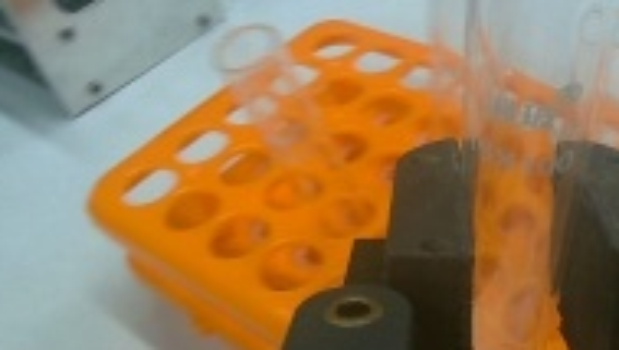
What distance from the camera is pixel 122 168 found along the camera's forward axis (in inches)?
10.03

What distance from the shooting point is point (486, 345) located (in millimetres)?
94

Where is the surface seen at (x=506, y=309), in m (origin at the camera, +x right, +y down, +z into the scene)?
(0.026, 0.018, 0.090)

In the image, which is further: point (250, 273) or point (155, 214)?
point (155, 214)

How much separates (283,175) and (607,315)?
6.46 inches

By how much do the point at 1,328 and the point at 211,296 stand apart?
114mm

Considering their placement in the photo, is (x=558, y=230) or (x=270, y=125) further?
(x=270, y=125)

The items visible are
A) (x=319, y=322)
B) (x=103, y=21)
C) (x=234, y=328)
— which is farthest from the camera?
(x=103, y=21)

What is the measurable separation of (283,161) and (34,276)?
0.124 m

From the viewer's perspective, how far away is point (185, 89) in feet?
1.241

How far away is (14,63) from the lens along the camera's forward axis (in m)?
0.393

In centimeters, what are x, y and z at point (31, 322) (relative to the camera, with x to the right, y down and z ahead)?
(-9.9, 5.4, 28.3)

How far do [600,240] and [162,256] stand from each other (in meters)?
0.165

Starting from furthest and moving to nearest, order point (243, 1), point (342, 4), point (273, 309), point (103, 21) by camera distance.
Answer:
point (243, 1)
point (342, 4)
point (103, 21)
point (273, 309)

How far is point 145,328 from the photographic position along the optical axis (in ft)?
0.872

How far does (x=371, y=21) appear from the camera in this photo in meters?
0.388

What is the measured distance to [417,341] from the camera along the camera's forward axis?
0.077m

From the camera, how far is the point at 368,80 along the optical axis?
0.259 m

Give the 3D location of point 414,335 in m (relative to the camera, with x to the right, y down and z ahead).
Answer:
(0.011, 0.016, 0.071)

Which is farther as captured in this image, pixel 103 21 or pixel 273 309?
pixel 103 21

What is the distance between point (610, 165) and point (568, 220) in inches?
0.53

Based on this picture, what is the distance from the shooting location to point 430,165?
9.3cm

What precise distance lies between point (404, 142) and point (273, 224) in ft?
0.163
